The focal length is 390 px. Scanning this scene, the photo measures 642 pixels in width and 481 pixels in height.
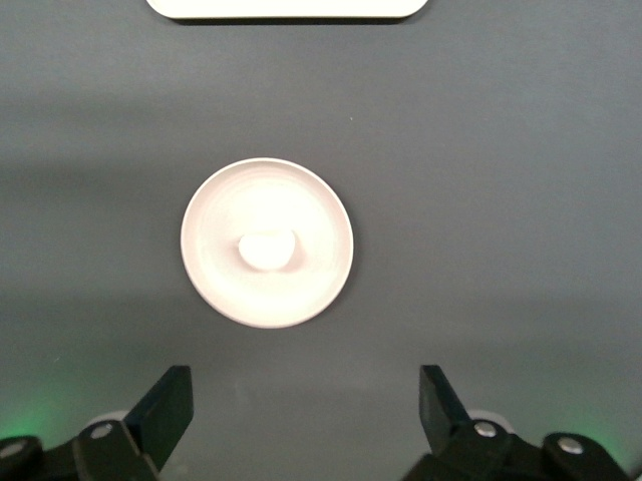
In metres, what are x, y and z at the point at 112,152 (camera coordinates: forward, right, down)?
(0.444, -0.243, -0.103)

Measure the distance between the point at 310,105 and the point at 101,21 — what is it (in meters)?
0.243

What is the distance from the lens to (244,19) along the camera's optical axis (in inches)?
16.29

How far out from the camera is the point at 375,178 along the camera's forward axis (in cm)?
44.3

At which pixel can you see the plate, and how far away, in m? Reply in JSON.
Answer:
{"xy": [222, 282], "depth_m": 0.460}

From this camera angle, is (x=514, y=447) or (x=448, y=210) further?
(x=448, y=210)

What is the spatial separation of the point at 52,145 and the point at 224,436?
41.8 centimetres

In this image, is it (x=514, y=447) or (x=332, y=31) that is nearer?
(x=514, y=447)

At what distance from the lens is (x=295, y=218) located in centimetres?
45.2

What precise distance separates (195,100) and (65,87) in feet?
0.482

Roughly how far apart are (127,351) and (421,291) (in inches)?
14.88

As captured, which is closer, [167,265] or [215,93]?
[215,93]

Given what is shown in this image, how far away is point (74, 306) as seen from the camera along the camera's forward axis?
1.584 ft

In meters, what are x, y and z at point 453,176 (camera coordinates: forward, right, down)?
(0.440, 0.148, -0.074)

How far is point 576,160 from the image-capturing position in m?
0.432

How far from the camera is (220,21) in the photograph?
0.414m

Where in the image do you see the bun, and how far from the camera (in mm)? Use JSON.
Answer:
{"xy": [266, 250], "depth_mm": 423}

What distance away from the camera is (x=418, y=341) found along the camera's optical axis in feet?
1.574

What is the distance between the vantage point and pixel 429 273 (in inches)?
18.22
